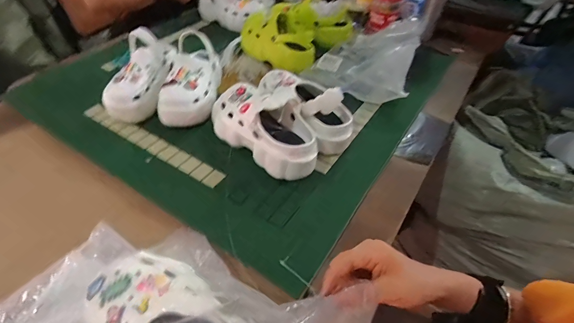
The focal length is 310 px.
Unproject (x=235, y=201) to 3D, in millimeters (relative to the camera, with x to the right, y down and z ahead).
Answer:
(-90, 71, 545)

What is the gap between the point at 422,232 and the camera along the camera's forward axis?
38.95 inches

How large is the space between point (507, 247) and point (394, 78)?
48.5 cm

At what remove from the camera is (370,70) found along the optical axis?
78.3 cm

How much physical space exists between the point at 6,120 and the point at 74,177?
0.322 metres

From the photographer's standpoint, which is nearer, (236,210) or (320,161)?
(236,210)

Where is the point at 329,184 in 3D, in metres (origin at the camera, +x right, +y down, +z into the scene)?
(0.082, 0.045, 0.614)

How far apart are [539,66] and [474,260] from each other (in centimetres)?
82.9

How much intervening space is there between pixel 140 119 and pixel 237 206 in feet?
1.036

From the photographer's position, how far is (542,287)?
0.320 m

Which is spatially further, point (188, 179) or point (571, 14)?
point (571, 14)

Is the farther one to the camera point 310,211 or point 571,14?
point 571,14

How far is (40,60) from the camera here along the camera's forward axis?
1816mm

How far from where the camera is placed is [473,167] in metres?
0.776

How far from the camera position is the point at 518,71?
3.952 feet

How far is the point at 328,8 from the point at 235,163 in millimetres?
697

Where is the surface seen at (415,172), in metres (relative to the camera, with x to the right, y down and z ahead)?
(0.259, 0.022, 0.642)

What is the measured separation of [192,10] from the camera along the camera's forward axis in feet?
3.890

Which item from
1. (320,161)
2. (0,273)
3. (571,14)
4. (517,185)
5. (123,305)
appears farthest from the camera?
(571,14)

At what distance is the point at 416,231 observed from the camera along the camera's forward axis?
99.5 centimetres

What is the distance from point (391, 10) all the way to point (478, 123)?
1.511 feet

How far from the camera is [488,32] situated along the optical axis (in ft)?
3.826

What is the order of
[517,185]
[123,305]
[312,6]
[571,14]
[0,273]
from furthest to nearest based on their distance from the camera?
[571,14] → [312,6] → [517,185] → [0,273] → [123,305]
